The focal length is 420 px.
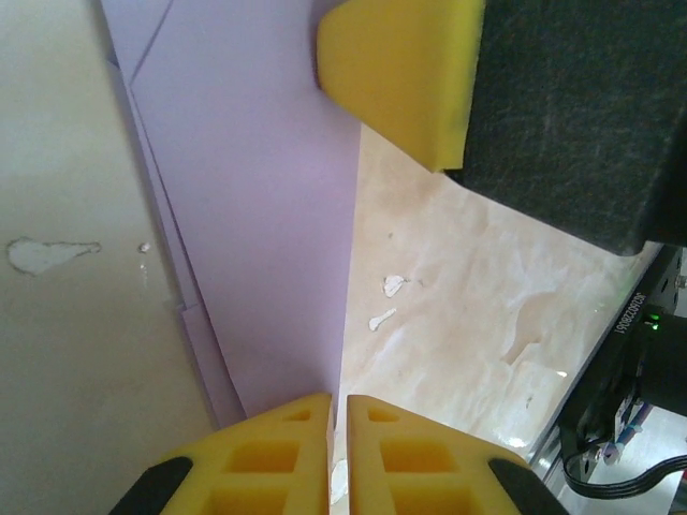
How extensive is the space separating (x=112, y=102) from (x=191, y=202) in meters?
0.020

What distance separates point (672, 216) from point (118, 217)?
0.093 metres

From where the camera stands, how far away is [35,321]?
0.065m

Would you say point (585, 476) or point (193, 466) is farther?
point (585, 476)

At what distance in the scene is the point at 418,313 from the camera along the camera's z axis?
0.130 metres

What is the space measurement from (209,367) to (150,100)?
0.169 feet

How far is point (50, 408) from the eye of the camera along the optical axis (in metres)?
0.068

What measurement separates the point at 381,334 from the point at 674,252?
314 mm

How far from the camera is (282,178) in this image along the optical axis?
8.9 centimetres

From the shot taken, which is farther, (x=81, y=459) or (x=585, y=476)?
(x=585, y=476)

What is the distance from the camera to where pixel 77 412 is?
0.071 metres

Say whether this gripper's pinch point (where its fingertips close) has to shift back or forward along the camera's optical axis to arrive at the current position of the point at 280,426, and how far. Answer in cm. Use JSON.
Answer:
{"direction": "back", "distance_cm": 1.9}

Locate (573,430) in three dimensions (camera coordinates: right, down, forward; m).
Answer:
(0.133, 0.095, 0.234)

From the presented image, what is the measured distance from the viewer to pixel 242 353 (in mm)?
91

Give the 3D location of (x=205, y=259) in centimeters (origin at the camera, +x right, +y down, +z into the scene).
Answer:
(-2.5, 0.0, 8.1)

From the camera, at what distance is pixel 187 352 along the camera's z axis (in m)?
0.082

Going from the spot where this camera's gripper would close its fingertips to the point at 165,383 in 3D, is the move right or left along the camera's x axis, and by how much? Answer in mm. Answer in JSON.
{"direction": "left", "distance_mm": 34}

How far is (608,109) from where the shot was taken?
61mm

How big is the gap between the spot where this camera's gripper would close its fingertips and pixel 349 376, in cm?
2.1

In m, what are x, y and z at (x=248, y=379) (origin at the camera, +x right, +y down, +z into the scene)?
(-0.019, 0.026, 0.093)

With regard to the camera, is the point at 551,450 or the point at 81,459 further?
the point at 551,450

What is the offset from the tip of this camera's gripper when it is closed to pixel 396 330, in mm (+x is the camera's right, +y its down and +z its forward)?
(17, -14, 31)

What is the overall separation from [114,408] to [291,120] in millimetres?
65

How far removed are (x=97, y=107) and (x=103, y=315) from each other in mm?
34

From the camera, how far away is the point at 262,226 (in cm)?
8.8

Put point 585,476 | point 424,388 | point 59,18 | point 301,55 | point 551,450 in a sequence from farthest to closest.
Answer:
point 585,476 → point 551,450 → point 424,388 → point 301,55 → point 59,18

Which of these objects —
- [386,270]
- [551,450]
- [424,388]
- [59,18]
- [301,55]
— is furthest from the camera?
[551,450]
